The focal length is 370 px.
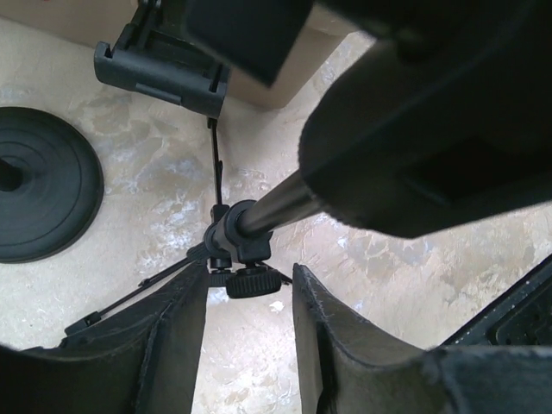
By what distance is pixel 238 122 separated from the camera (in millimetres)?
309

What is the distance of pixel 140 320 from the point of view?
8.6 centimetres

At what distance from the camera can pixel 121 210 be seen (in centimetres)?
27.5

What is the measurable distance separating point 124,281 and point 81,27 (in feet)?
0.59

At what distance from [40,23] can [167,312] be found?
27.7cm

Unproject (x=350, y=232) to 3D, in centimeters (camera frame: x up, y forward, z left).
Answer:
(-2.2, 32.0, -6.4)

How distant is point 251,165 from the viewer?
1.005 feet

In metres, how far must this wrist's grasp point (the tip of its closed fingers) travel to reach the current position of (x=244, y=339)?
0.16

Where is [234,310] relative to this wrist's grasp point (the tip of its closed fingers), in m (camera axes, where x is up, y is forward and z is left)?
(-0.054, 0.137, 0.022)

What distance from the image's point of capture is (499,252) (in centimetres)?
35.7

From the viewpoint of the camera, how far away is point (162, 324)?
0.274 feet

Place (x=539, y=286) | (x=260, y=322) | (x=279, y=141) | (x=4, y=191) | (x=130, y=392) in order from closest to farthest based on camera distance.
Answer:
(x=130, y=392)
(x=4, y=191)
(x=260, y=322)
(x=279, y=141)
(x=539, y=286)

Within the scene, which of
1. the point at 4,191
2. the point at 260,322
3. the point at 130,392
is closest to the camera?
the point at 130,392

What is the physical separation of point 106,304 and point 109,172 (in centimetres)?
9.7

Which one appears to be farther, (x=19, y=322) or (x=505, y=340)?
(x=505, y=340)

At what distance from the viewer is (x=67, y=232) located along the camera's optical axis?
0.25 metres

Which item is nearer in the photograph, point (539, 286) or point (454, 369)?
point (454, 369)

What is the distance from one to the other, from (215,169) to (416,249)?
19.1 cm

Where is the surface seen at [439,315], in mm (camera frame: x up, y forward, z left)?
(-96, 330, -145)

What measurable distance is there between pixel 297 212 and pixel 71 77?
0.27 metres

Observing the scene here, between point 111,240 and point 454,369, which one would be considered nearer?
point 454,369

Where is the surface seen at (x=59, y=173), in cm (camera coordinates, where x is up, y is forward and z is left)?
(2.3, 25.2, 15.0)

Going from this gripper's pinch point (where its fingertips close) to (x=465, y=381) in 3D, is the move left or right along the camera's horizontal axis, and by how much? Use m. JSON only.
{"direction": "right", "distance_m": 0.027}

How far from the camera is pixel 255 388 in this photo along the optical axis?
0.918 ft

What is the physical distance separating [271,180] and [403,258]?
0.447 ft

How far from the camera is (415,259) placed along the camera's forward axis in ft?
1.09

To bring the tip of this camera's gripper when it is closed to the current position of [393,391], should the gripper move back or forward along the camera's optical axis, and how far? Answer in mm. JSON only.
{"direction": "back", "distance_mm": 105}
